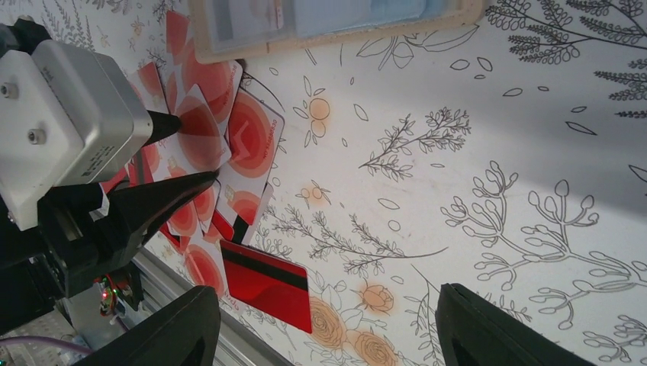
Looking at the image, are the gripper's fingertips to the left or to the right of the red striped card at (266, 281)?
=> right
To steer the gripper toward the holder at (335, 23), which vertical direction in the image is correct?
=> up
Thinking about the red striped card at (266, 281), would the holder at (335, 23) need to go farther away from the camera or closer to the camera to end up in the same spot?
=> farther
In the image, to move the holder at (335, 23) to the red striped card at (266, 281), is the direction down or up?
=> down
